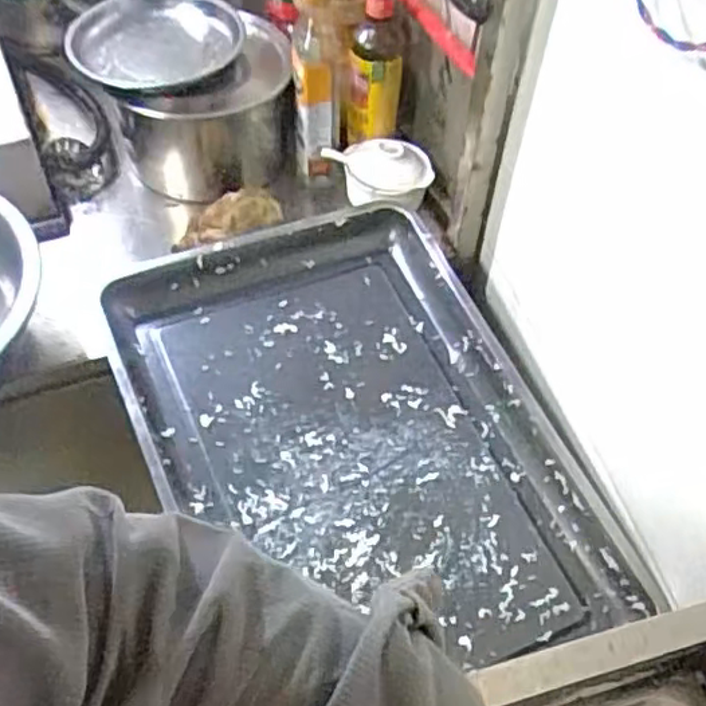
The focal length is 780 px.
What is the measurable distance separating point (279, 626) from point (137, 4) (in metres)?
1.05

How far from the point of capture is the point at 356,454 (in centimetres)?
83.1

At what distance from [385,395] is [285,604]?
0.61 metres

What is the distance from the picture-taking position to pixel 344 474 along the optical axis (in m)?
0.81

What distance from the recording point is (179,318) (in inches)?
35.71

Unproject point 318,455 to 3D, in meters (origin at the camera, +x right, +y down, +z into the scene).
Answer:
(-0.036, 0.111, 0.830)

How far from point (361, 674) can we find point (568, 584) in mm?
558

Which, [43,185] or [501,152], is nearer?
[501,152]

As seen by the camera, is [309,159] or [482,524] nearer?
[482,524]

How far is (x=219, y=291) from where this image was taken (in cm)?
92.9

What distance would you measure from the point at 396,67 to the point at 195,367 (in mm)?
451

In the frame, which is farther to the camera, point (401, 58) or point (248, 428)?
point (401, 58)

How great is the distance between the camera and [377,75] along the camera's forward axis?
1.02m

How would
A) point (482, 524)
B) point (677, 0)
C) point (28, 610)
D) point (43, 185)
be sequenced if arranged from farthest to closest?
point (43, 185) > point (482, 524) > point (677, 0) > point (28, 610)

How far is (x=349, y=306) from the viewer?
93.9cm

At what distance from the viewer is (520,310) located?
95.7 centimetres

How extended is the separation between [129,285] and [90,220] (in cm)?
19.3

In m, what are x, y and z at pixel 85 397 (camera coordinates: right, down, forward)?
(-0.304, 0.053, 0.901)

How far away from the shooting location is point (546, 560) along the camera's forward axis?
2.521 ft

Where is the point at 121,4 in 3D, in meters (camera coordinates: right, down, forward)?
(-0.310, -0.463, 1.125)

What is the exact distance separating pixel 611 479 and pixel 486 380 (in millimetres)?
173

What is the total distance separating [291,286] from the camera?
0.94 metres

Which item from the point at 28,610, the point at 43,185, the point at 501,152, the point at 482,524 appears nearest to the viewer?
the point at 28,610
